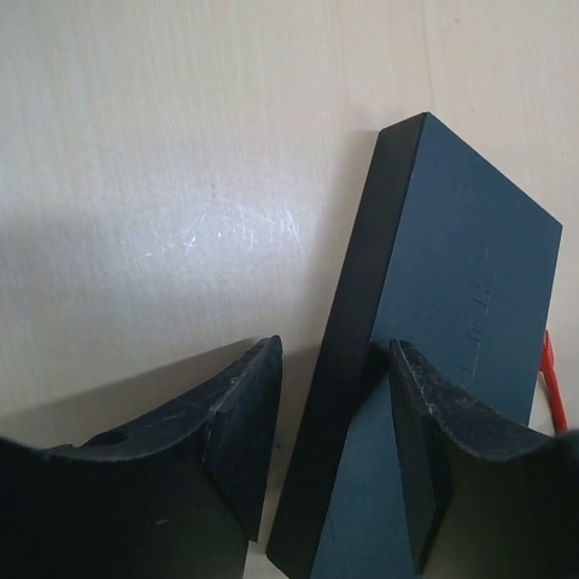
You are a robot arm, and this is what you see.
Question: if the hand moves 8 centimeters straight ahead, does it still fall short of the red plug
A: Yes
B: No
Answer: B

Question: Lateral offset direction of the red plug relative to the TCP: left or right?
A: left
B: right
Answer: B

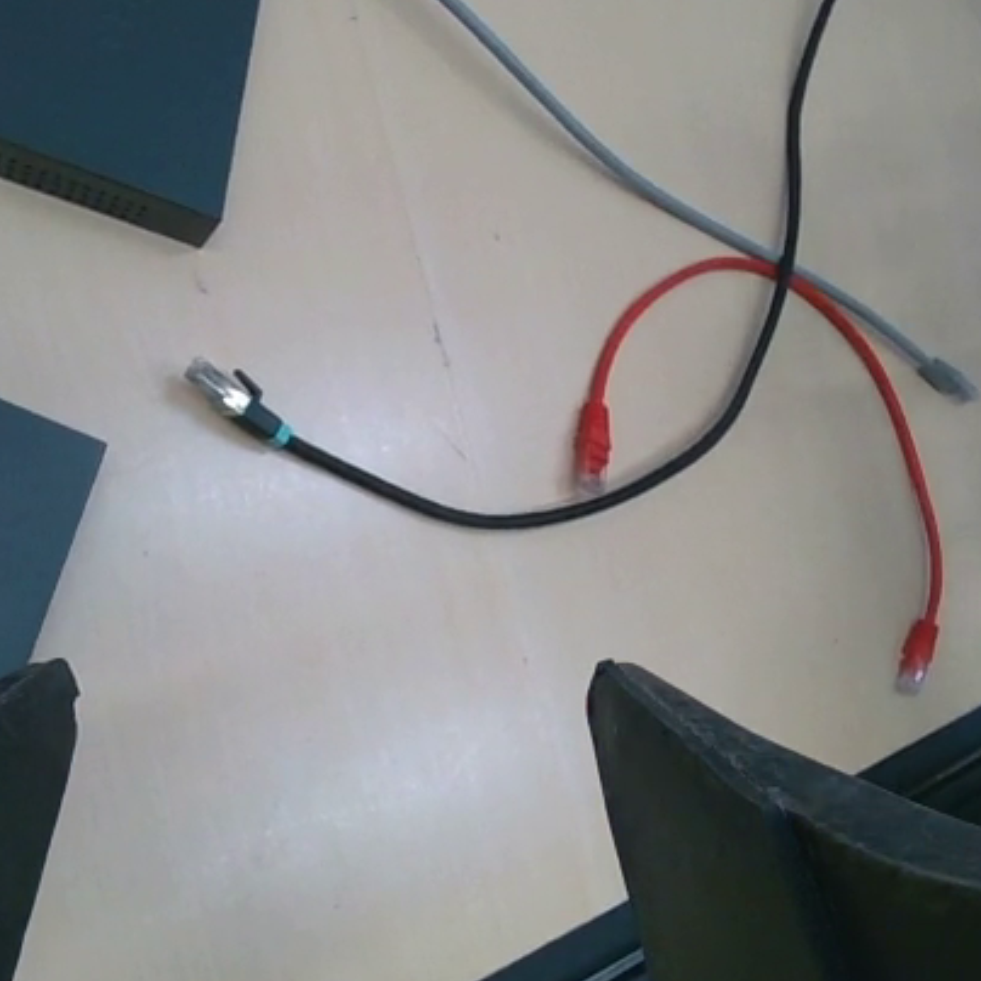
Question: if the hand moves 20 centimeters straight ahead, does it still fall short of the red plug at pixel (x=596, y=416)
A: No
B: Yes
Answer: B

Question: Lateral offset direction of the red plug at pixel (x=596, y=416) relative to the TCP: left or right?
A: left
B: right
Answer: B

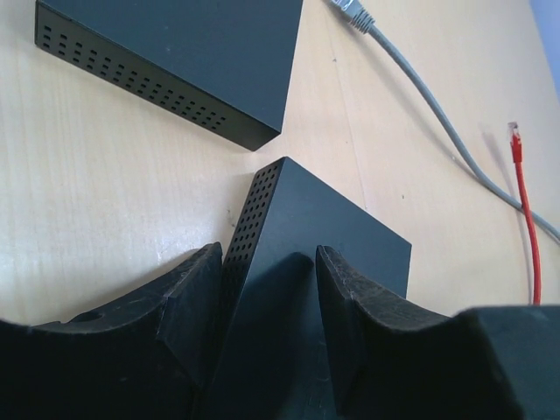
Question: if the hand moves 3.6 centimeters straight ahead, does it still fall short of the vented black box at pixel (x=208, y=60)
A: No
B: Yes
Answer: B

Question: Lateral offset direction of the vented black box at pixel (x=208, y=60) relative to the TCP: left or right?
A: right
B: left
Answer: B

